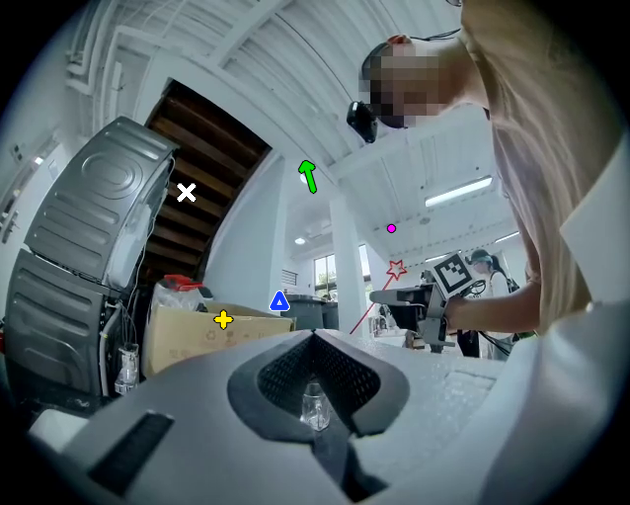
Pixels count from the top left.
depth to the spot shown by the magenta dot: 3.01 m
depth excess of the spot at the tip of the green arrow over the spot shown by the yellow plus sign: 1.10 m
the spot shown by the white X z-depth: 1.31 m
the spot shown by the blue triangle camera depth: 0.91 m
